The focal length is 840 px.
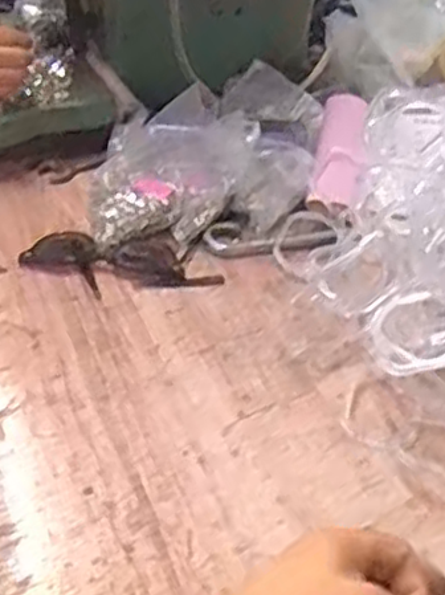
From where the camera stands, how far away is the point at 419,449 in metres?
0.67

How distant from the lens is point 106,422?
0.67 meters

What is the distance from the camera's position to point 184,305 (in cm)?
79.6

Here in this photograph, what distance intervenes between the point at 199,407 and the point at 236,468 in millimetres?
67

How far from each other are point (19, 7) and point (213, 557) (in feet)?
3.05

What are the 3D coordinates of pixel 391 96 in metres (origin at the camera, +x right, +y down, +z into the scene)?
(0.127, -0.151, 0.624)

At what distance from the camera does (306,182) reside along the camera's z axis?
0.91 m

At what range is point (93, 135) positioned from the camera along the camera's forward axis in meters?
0.99

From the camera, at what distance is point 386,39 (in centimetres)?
117.8

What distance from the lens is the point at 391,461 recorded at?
657 mm

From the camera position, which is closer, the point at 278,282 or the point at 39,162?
the point at 278,282

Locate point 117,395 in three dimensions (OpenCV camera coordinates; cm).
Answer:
(-8.6, 7.8, 69.4)

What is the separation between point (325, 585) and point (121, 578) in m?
0.18

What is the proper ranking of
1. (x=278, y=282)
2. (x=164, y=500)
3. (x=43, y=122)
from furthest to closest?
(x=43, y=122) → (x=278, y=282) → (x=164, y=500)

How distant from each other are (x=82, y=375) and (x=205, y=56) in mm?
543

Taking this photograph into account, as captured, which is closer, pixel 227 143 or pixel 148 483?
pixel 148 483

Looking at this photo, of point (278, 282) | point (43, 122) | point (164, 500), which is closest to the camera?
point (164, 500)

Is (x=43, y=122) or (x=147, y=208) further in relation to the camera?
(x=43, y=122)

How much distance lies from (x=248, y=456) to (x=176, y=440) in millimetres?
55

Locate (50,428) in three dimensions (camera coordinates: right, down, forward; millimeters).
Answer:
(-134, 101, 665)

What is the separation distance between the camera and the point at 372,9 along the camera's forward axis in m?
1.22

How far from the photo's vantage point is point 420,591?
19.18 inches

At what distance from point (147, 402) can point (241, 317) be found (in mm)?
135
